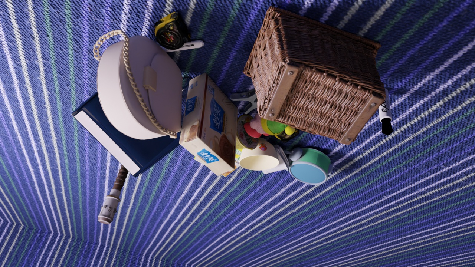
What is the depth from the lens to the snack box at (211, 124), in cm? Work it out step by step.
Edge pixels: (207, 75), (204, 165)
Physical size parallel to the image plane ≈ 22.3 cm
Size in pixels = √((207 − 204)² + (165 − 75)²) = 90 px
Focal length ≈ 340 px
Depth = focal length × physical size / size in pixels = 340 × 22.3 / 90 = 84.2 cm
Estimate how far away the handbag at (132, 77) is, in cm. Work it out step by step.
Edge pixels: (116, 29), (171, 137)
Physical size parallel to the image plane ≈ 26.2 cm
Size in pixels = √((171 − 116)² + (137 − 29)²) = 121 px
Depth = focal length × physical size / size in pixels = 340 × 26.2 / 121 = 73.6 cm
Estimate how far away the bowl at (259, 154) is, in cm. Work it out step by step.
Edge pixels: (239, 160), (279, 160)
Physical size parallel to the image plane ≈ 11.8 cm
Size in pixels = 279 − 239 = 40 px
Depth = focal length × physical size / size in pixels = 340 × 11.8 / 40 = 100.3 cm
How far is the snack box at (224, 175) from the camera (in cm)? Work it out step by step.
Edge pixels: (193, 158), (242, 149)
Physical size parallel to the image plane ≈ 16.1 cm
Size in pixels = √((242 − 193)² + (158 − 149)²) = 50 px
Depth = focal length × physical size / size in pixels = 340 × 16.1 / 50 = 109.5 cm
